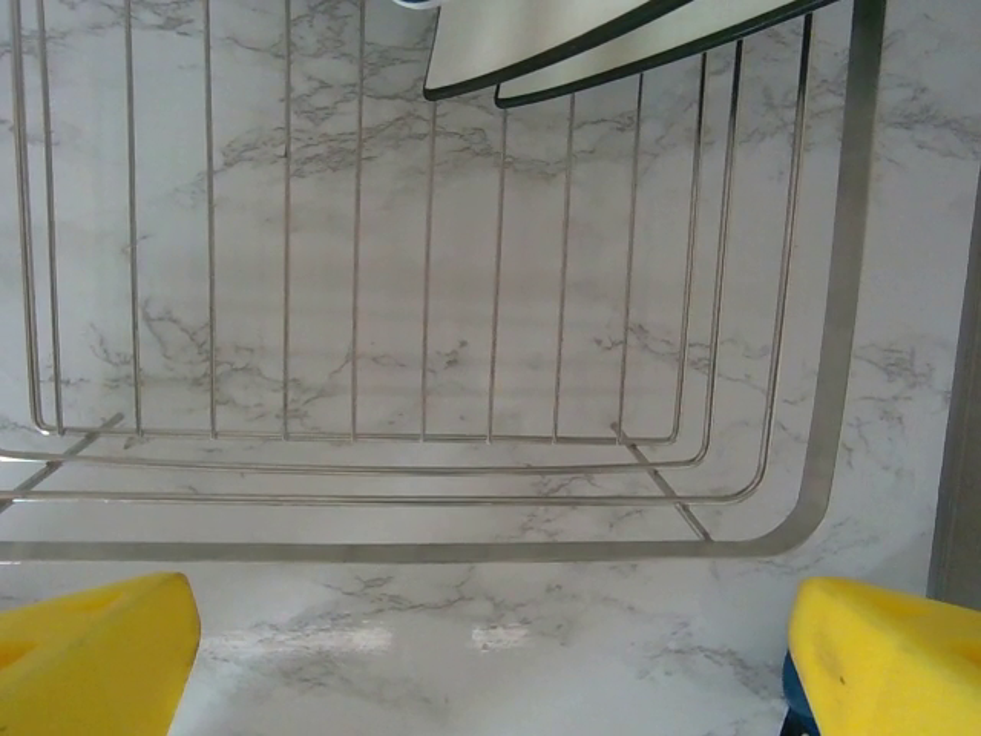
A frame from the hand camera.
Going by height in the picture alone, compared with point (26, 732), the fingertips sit higher.
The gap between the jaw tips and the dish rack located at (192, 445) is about 9.3 inches.
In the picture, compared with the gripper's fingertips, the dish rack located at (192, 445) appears higher.
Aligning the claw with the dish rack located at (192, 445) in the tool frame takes 5.6 inches to the left and 3.0 inches down.
